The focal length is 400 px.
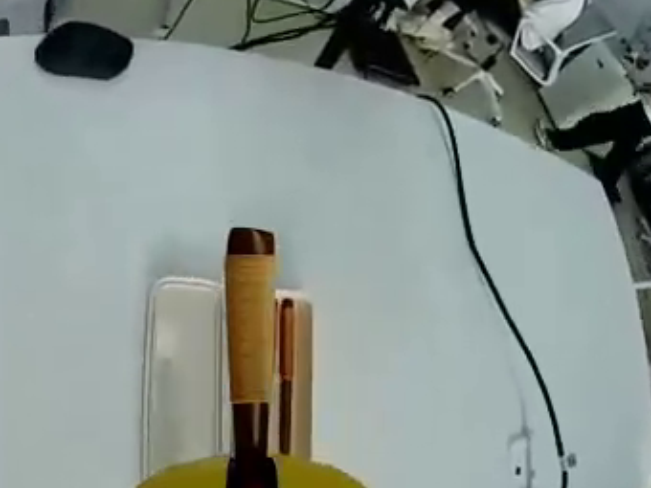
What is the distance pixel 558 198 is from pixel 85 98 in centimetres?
73.9

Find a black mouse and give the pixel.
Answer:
[83, 50]

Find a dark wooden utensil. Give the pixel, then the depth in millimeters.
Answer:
(249, 320), 119 millimeters

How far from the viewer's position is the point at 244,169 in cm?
35.4

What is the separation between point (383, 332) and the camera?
0.357 metres

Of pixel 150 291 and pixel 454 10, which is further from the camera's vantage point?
pixel 454 10

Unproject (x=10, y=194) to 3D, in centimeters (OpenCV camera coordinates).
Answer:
(-24.2, -4.6, 24.4)

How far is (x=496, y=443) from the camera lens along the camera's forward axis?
38.0 centimetres

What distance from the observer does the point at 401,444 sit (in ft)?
1.060

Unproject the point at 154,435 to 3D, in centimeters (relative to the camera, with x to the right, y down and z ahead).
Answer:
(-11.2, 13.0, 23.3)

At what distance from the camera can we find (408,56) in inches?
78.50

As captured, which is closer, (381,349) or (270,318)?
(270,318)

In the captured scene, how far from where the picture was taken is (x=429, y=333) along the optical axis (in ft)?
1.257

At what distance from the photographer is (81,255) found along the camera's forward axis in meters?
0.257

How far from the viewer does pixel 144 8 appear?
145.1cm

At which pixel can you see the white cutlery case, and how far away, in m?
(180,376), 0.259 m

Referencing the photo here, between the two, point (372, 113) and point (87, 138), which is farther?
point (372, 113)

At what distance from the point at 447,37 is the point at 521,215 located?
6.145 feet

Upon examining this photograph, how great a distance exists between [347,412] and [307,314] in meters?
0.090

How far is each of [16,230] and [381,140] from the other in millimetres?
385
